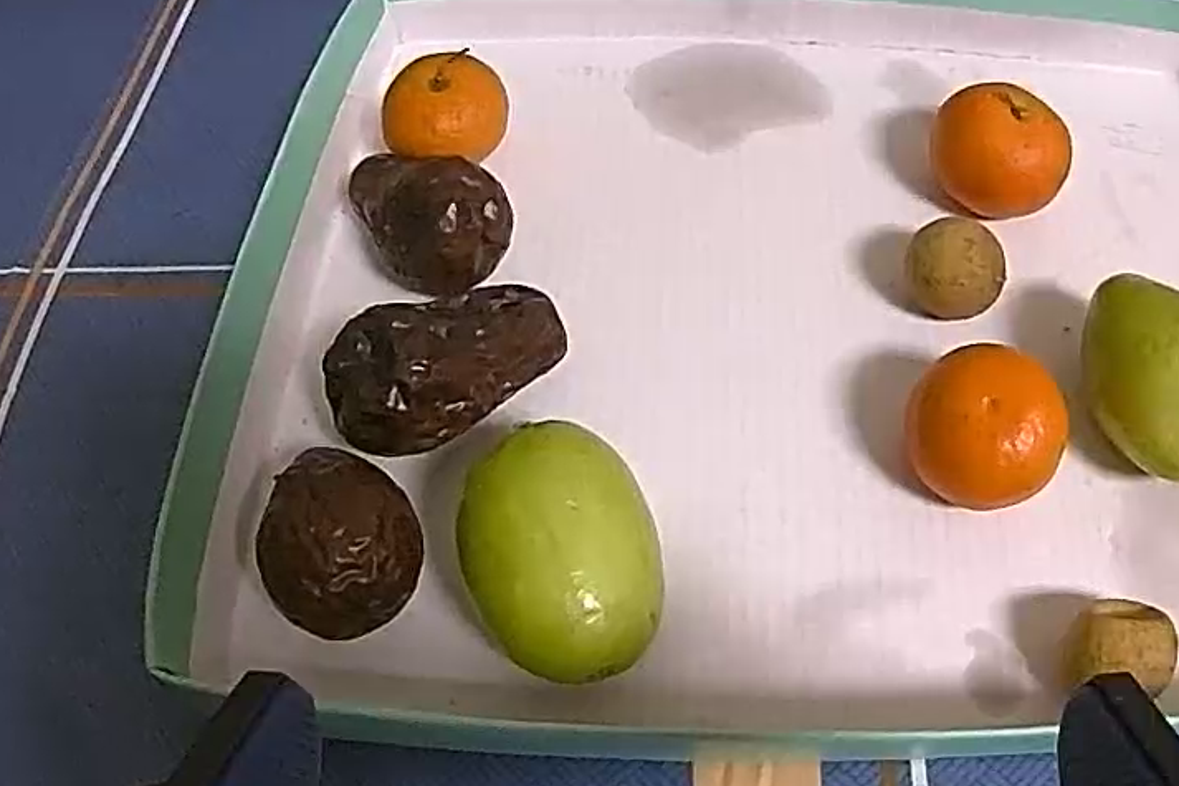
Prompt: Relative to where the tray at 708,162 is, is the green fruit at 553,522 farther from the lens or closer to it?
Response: closer

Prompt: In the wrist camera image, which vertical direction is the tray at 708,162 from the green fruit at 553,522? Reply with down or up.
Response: up

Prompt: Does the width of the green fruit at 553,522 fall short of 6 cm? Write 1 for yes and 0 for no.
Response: 1

